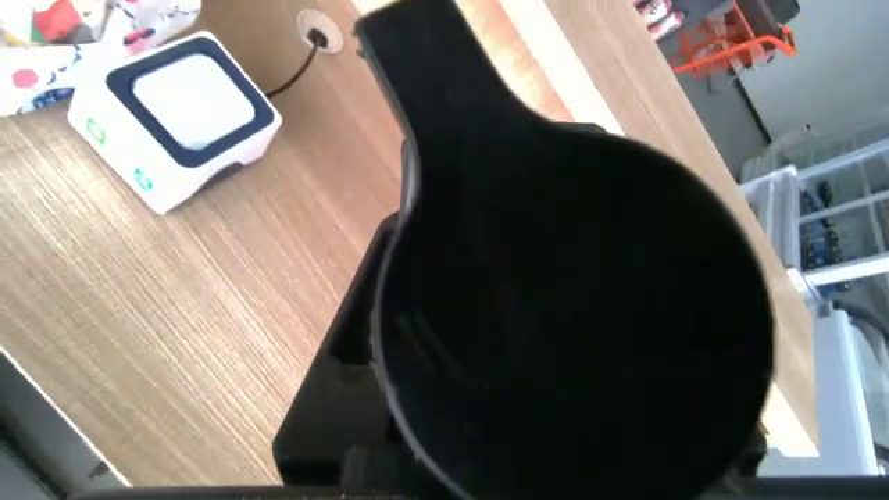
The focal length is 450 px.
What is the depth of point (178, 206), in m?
0.36
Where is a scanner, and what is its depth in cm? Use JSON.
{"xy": [181, 111], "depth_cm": 32.5}
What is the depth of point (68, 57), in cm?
29.7
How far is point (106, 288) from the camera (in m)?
0.32
